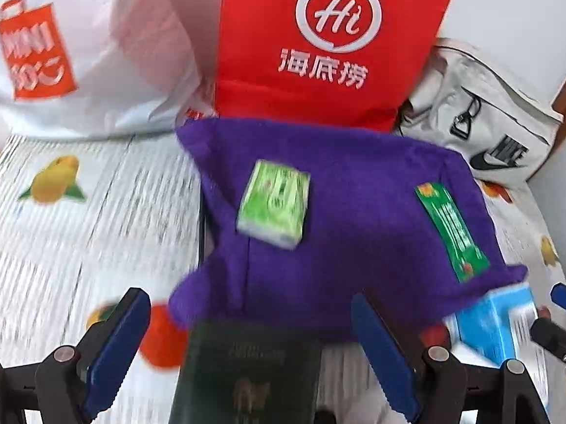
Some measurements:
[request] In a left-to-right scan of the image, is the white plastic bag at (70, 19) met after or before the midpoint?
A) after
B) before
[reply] B
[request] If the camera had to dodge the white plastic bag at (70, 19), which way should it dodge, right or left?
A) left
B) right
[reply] B
